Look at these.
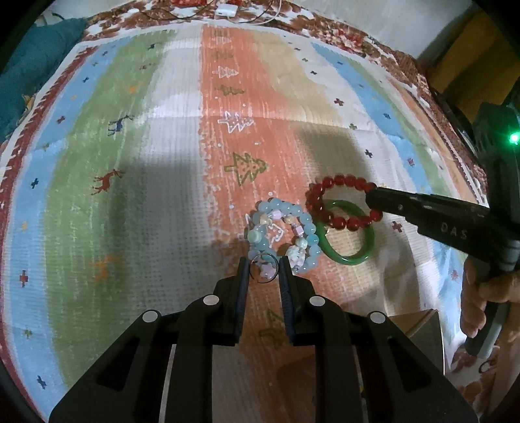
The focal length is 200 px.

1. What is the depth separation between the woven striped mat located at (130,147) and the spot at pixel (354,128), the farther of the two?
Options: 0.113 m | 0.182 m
0.113 m
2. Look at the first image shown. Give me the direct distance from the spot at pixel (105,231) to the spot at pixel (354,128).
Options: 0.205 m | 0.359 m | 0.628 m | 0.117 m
0.359 m
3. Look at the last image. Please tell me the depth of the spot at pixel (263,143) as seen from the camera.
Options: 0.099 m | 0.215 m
0.215 m
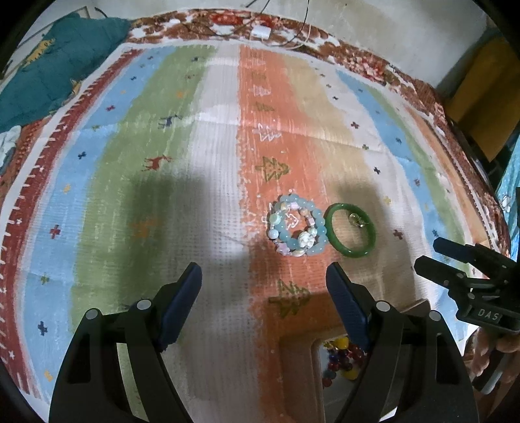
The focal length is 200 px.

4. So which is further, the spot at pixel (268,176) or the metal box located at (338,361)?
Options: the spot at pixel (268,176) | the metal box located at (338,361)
the spot at pixel (268,176)
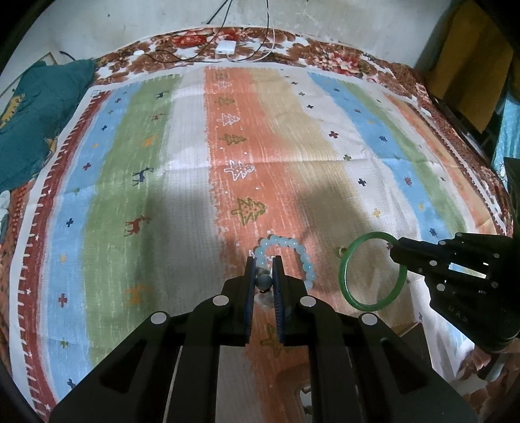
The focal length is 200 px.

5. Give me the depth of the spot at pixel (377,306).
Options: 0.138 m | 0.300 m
0.138 m
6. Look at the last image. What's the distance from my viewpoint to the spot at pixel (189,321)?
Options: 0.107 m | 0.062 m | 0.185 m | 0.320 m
0.062 m
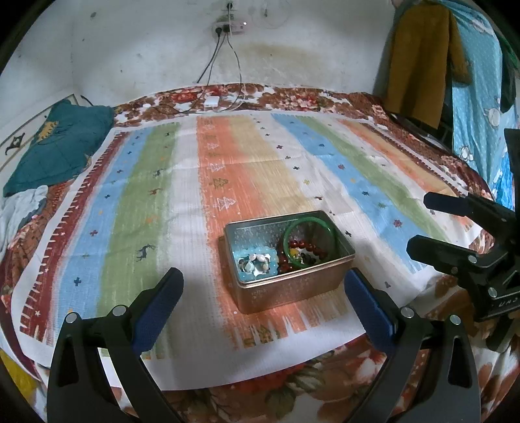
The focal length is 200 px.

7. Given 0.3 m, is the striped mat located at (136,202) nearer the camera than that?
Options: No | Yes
No
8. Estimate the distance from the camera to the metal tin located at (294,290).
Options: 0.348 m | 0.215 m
0.215 m
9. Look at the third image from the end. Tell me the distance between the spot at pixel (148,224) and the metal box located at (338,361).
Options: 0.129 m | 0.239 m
0.239 m
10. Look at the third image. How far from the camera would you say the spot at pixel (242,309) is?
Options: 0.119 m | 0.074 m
0.074 m
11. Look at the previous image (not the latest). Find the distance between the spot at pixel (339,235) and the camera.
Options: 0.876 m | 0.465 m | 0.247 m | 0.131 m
0.247 m
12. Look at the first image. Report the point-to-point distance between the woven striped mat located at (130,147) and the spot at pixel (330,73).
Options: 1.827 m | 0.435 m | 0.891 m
0.435 m
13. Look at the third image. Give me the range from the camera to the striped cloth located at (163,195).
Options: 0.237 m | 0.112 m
0.237 m
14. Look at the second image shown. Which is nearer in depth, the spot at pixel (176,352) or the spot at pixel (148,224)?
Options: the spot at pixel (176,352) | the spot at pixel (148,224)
the spot at pixel (176,352)
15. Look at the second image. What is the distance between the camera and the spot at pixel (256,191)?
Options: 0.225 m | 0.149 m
0.225 m
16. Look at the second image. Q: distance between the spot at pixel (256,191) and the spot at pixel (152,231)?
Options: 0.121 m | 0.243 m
0.121 m
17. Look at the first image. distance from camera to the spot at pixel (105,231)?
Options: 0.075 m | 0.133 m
0.133 m
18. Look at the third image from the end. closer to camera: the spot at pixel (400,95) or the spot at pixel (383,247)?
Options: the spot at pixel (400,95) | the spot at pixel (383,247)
the spot at pixel (383,247)
